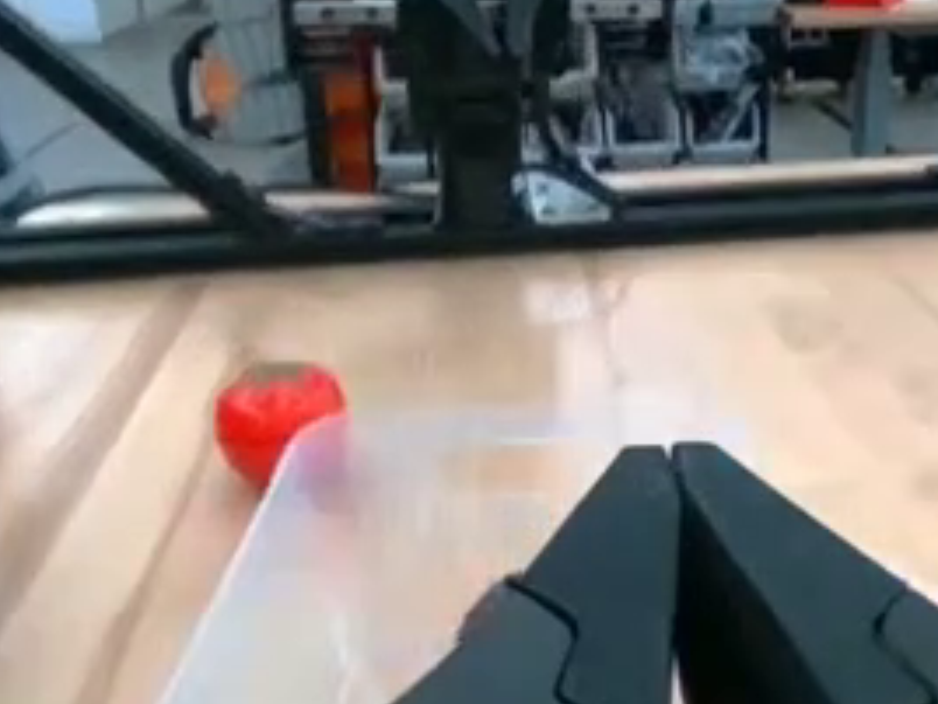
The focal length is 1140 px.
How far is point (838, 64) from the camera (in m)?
3.574
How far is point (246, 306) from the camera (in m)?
0.679
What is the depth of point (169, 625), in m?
0.394
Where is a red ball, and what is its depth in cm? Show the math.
Pixel: (281, 397)
Edge pixels: (226, 456), (313, 369)
Apparent span = √((313 - 226)² + (456 - 369)²) = 123 px
Real span ≈ 4.9 cm
Depth = focal length · real span / apparent span = 1140 · 4.9 / 123 = 45.4 cm
